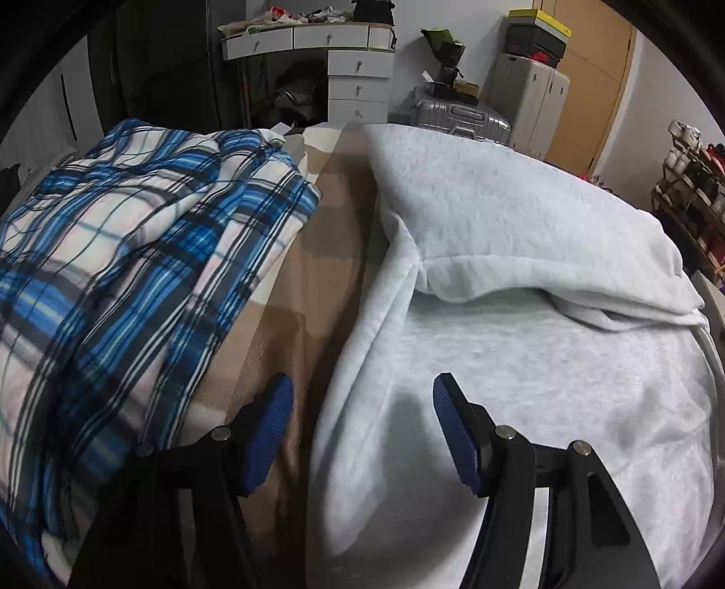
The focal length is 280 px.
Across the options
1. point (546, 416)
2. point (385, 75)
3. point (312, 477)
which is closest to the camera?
point (312, 477)

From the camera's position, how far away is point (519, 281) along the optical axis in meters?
0.132

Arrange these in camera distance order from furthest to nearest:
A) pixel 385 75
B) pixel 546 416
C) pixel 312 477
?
pixel 385 75
pixel 546 416
pixel 312 477

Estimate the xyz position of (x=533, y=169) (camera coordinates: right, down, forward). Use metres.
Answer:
(0.165, -0.133, 0.206)

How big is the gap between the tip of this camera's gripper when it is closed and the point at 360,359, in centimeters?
2.0

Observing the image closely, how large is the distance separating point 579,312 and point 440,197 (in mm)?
130

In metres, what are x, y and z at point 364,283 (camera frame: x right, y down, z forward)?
(0.001, -0.014, 0.162)

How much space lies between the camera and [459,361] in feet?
0.467

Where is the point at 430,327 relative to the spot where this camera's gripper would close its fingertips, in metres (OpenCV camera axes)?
(0.039, -0.024, 0.023)

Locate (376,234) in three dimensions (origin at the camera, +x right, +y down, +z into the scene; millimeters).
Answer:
(11, -51, 189)

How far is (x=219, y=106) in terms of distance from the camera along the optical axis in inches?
45.72

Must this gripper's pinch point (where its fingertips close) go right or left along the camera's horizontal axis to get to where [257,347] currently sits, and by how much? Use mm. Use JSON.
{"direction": "left", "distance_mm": 50}

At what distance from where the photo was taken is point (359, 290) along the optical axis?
0.158 meters

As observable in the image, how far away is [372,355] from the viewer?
0.387 ft

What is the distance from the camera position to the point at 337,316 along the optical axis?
0.480 feet

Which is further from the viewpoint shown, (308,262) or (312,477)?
(308,262)

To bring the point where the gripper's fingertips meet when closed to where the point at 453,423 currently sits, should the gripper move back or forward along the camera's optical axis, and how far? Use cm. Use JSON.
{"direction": "back", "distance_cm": 4.5}

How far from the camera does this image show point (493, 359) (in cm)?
14.4

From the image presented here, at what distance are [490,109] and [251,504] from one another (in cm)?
168.9

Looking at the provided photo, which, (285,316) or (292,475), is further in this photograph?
(285,316)

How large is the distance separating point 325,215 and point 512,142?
1.581m

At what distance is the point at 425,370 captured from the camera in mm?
137

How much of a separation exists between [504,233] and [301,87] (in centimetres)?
173.4

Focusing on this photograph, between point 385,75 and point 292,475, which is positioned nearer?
point 292,475

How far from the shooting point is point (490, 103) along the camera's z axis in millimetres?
1292

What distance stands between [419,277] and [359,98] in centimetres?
153.0

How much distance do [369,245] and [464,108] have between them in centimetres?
130.9
